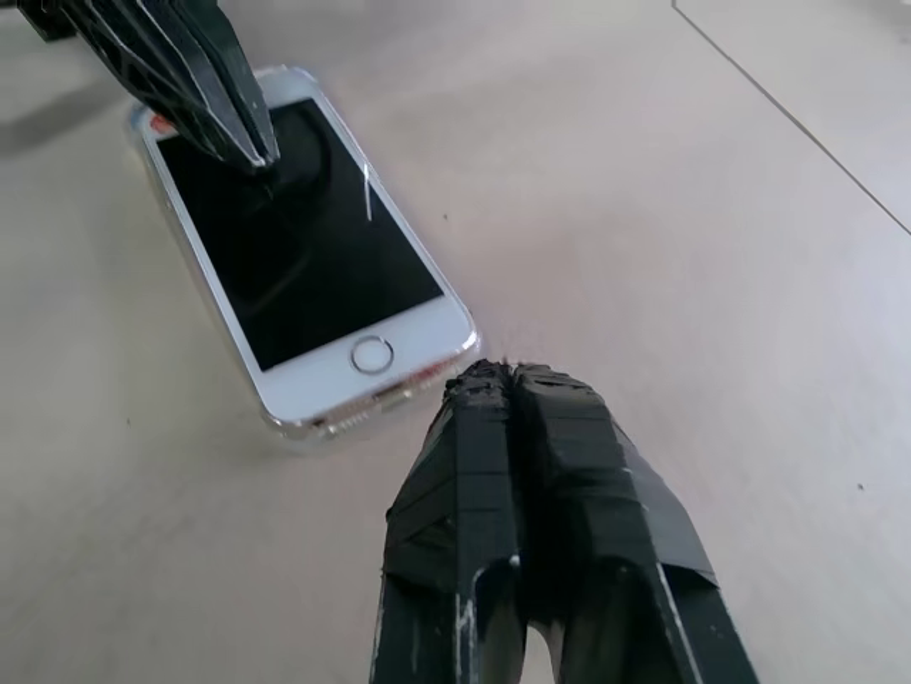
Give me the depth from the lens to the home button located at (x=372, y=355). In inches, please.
6 in

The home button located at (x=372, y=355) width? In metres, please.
0.01 m

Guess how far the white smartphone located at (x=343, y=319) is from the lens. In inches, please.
6 in

